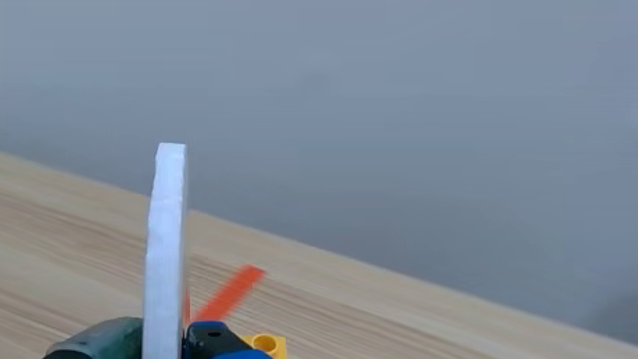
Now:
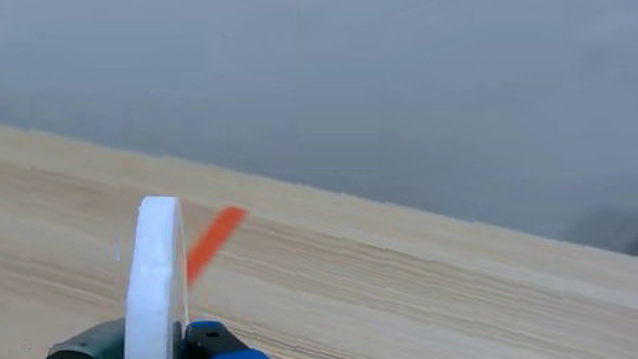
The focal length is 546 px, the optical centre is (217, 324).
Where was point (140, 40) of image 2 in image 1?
[176, 91]
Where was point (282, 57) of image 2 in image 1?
[315, 118]
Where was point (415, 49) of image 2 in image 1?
[449, 122]
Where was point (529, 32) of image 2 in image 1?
[564, 115]
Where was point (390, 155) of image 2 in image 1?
[416, 224]
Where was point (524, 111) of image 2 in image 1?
[556, 192]
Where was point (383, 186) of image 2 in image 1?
[407, 253]
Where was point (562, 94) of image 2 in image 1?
[595, 179]
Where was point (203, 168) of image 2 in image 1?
[223, 223]
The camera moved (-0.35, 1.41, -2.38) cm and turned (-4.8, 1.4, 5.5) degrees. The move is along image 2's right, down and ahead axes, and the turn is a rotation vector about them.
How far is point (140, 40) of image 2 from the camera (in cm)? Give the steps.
In image 1: (176, 91)
Lens distortion: small
With the camera's turn undone = (176, 91) rotated by (4.8, -1.4, -5.5) degrees = (135, 40)
Disparity in x = 135 - 140 = -5 px, too small to triangulate
Estimated depth: about 79.5 cm
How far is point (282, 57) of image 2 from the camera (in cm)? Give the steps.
In image 1: (315, 118)
Lens distortion: small
With the camera's turn undone = (315, 118) rotated by (4.8, -1.4, -5.5) degrees = (282, 57)
Disparity in x = 282 - 282 = 0 px, too small to triangulate
Estimated depth: about 85.5 cm
